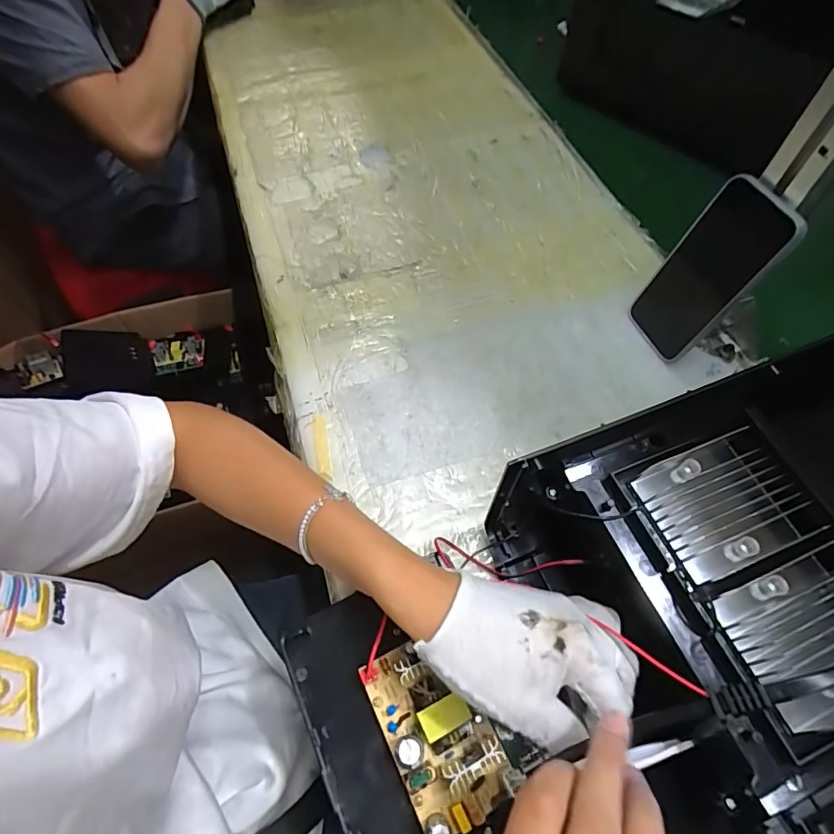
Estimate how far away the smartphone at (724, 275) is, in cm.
41.5
